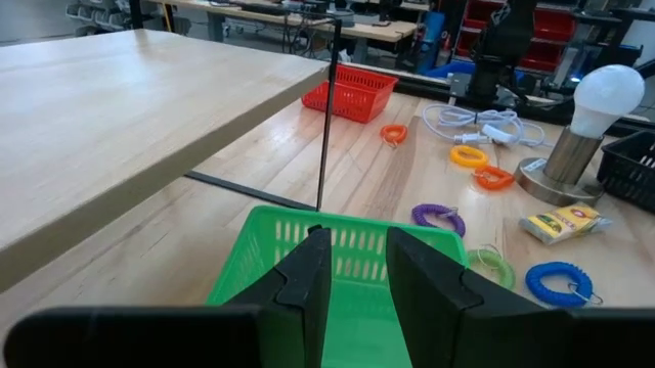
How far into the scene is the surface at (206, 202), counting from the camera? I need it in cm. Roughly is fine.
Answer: 35 cm
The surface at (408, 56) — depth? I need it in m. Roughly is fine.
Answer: 2.36 m
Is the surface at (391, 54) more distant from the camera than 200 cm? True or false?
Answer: True
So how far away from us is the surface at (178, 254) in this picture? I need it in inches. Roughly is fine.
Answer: 11 in
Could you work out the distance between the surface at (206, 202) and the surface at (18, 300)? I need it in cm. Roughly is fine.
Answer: 16 cm
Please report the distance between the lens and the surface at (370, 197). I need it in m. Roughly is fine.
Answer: 0.38 m
